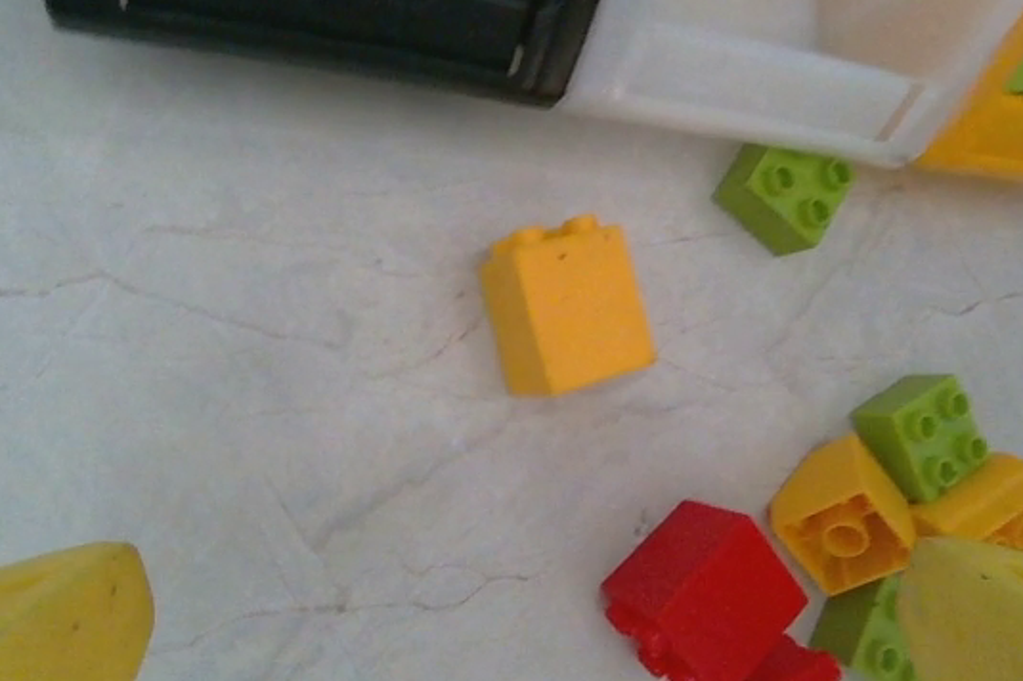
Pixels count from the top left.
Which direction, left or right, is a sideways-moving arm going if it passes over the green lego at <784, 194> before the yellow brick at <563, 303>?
Left.

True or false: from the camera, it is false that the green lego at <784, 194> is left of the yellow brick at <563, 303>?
True.

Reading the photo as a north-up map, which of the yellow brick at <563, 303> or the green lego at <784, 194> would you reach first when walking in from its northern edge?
The green lego.

